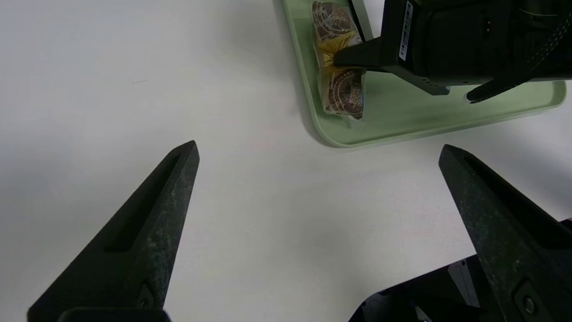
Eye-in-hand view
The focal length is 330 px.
Of the two, point (426,158) and the sweets at (346,87), the one nearest the camera is the sweets at (346,87).
The real-world distance between point (4,57) and the sweets at (346,87) is approximately 27.8 cm.
In this image, the depth of point (4,57) is roughly 25.6 cm.
The camera is separated from point (332,118) by 32.8 cm.
In camera coordinates, point (374,179) has a depth of 33.2 cm.
Point (414,275) lies at roughly 32.6 cm from the camera.
The distance from the camera to point (365,28) is 33.7 cm.
The distance between the lens and point (420,235) is 33.7 cm.
